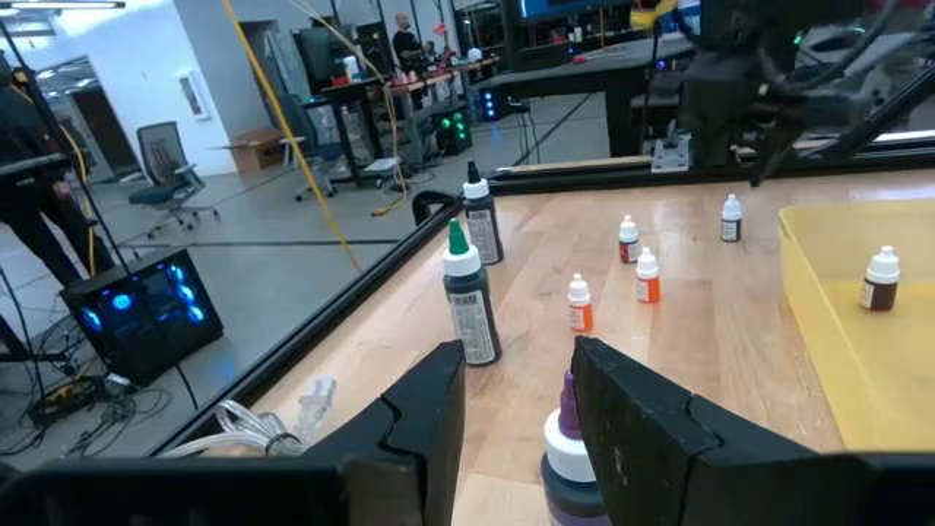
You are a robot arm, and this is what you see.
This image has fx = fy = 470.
Query: In this wrist-cam shot, should you move up or down to point straight at the purple white-capped bottle at (570, 439)?
Result: down
Query: What is the lateral distance, with direction, from the gripper tips to the purple white-capped bottle at (570, 439), in meters?
Result: right by 0.035 meters
Query: How far ahead of the fingertips is the purple white-capped bottle at (570, 439), measured along the gripper's pointing direction, in meters?
Result: approximately 0.078 meters
